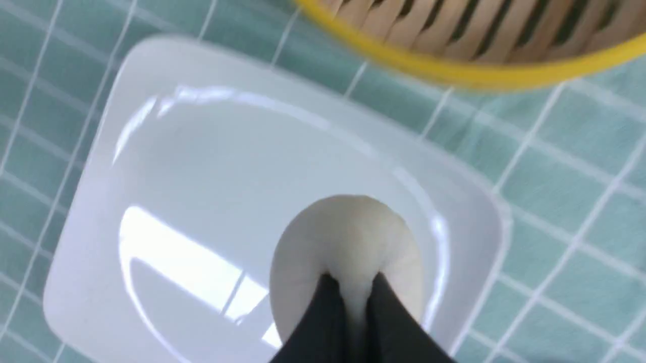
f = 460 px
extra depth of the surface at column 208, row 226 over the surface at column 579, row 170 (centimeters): 4.8
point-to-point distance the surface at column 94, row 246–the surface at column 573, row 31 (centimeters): 31.1
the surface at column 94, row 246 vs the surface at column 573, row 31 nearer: surface at column 573, row 31
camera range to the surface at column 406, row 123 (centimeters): 25.2
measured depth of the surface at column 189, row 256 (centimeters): 29.8
